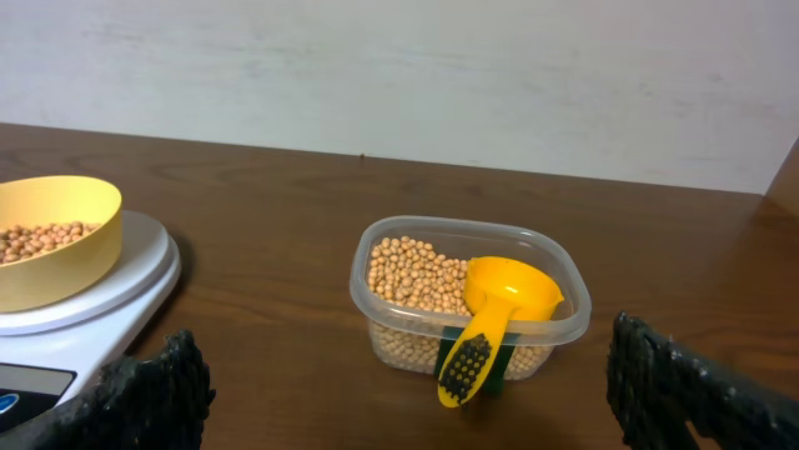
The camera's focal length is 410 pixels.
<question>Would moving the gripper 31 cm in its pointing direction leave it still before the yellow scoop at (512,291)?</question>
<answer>no</answer>
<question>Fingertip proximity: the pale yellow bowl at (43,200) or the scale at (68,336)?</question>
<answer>the scale</answer>
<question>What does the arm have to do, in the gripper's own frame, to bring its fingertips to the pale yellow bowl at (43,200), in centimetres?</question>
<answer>27.8 cm left, 4.4 cm down, 22.0 cm forward</answer>
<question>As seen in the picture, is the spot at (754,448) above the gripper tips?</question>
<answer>no</answer>
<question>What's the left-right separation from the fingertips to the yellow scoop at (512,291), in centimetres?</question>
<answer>8.0 cm right</answer>
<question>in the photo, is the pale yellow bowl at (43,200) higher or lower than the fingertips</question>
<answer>higher</answer>
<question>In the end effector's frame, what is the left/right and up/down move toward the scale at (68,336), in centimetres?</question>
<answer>21.6 cm left, 10.6 cm down</answer>
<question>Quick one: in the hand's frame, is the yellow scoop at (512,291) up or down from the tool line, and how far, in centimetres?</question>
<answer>8.9 cm down</answer>
